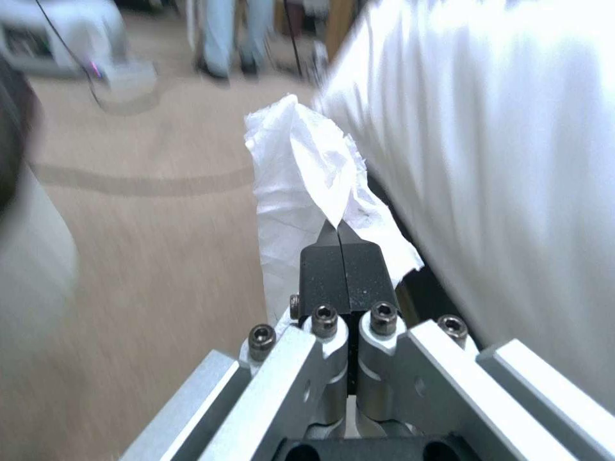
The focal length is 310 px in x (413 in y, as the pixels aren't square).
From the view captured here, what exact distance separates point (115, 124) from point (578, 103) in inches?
49.48

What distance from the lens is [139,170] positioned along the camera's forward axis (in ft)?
3.089

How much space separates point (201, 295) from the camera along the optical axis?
26.42 inches

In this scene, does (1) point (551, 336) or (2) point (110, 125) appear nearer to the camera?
(1) point (551, 336)

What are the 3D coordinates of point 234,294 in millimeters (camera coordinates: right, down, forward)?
(-159, 103, 686)

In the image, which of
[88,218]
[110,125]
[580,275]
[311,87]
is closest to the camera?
[580,275]

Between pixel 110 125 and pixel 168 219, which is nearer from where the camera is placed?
pixel 168 219

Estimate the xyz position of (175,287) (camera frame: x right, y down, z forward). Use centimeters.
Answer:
(-28.6, 9.1, 67.9)

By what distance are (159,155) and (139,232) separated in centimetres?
31.1

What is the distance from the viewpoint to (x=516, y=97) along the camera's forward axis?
0.220 meters

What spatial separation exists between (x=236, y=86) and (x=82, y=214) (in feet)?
3.107

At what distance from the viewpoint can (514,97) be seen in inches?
8.69

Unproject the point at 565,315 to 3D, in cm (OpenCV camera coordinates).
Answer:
(14.9, 3.6, 17.7)

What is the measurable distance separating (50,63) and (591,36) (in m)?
1.752

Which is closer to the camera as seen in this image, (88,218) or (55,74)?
(88,218)

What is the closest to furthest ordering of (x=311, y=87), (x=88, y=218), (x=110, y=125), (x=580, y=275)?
(x=580, y=275), (x=88, y=218), (x=110, y=125), (x=311, y=87)

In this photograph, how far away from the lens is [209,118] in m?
1.251

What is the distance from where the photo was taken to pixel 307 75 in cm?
185.5

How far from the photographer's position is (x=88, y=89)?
1244 millimetres

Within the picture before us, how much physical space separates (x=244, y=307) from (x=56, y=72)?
1.286m

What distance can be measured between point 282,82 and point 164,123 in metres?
0.740

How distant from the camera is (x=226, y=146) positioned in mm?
1126

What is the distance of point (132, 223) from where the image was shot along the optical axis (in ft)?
2.585
